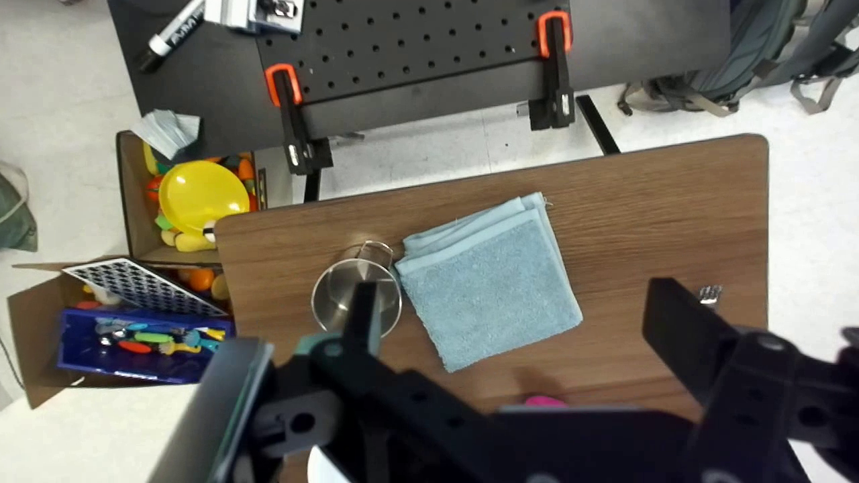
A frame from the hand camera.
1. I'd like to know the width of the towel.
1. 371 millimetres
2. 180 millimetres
2.
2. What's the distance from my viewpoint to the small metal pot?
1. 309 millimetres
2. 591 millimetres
2.
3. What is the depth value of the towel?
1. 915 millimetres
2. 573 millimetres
2.
